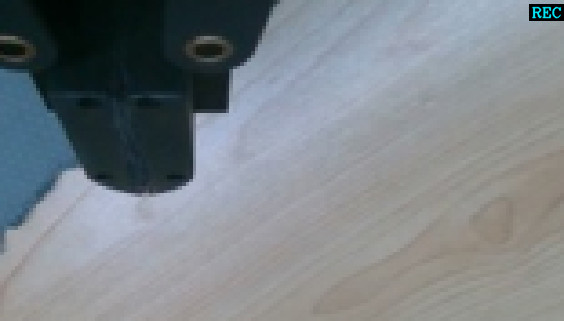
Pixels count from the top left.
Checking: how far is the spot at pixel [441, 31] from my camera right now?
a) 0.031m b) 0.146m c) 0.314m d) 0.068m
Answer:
b) 0.146m
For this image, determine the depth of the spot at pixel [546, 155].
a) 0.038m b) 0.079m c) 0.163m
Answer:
c) 0.163m
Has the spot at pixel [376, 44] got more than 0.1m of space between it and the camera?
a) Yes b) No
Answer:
a) Yes
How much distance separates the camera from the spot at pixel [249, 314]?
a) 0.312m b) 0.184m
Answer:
b) 0.184m
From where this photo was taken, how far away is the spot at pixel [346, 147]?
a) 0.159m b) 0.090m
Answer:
a) 0.159m
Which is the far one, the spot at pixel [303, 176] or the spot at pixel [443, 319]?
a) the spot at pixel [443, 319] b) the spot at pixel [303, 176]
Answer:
a) the spot at pixel [443, 319]
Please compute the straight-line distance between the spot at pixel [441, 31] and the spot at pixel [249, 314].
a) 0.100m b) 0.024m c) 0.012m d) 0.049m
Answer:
a) 0.100m
